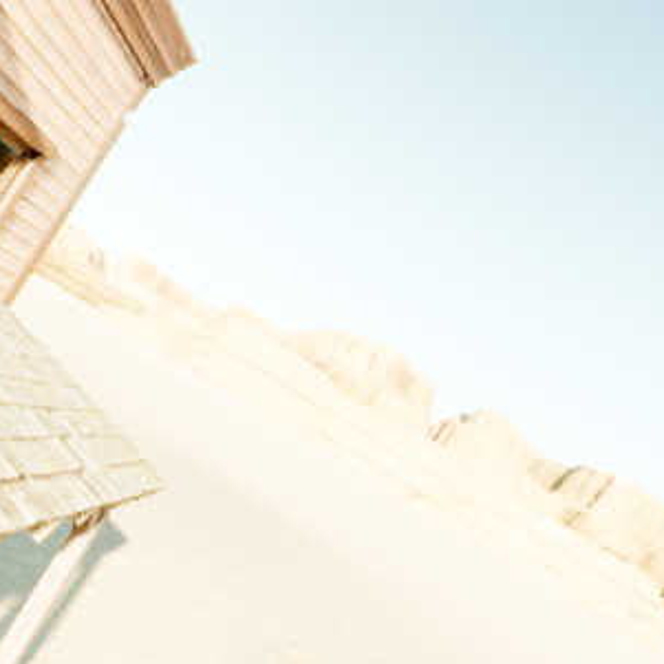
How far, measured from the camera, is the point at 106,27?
230 inches

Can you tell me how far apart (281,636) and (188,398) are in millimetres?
45798

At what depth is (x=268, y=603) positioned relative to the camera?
17502mm

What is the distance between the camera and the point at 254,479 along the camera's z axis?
36.3 meters

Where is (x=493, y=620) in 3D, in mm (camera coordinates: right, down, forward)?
(8049, 14616, 37094)

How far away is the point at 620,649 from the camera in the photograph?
67.1 meters

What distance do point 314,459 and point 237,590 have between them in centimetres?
5871

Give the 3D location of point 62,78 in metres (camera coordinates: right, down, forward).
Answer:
(-2.25, -2.11, 5.66)

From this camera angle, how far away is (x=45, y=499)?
4082 mm

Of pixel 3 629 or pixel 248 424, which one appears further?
pixel 248 424

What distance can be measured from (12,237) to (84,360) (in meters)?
39.3

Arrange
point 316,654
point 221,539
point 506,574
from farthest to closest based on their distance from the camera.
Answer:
point 506,574 > point 221,539 > point 316,654

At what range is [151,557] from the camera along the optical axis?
15694 millimetres

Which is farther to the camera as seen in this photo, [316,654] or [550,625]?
[550,625]

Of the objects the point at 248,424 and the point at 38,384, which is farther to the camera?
the point at 248,424

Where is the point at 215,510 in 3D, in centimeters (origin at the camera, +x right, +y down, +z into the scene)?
(-403, 600, 2398)

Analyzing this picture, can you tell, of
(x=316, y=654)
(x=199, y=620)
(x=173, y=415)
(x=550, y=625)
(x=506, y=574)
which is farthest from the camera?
(x=506, y=574)

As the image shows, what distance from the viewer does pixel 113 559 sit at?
1424cm

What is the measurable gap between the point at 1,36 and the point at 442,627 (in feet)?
88.8

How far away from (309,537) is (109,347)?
39592mm

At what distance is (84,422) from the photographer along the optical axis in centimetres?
582

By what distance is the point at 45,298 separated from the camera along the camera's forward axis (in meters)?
76.8

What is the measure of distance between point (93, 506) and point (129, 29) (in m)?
4.07
